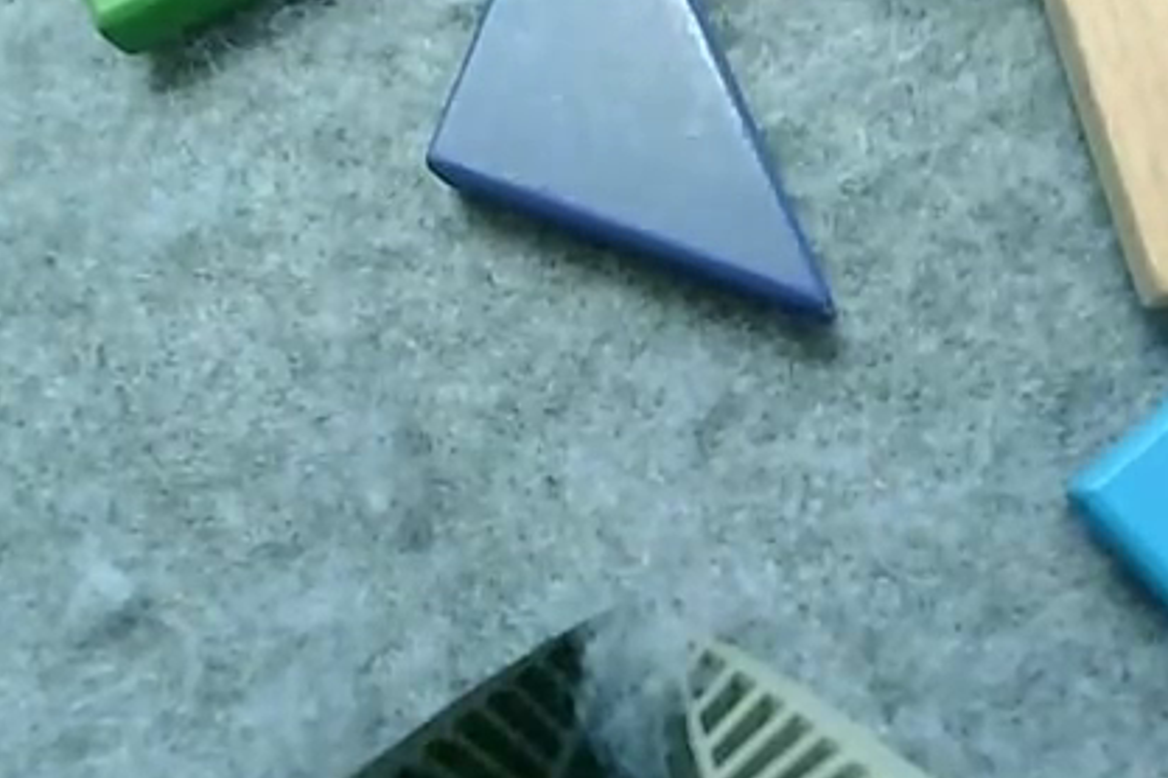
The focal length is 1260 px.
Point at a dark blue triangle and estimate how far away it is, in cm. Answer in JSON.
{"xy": [617, 93], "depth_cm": 13.1}
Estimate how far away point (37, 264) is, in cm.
15.1
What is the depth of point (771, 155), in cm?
13.7
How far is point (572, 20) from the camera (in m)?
0.133
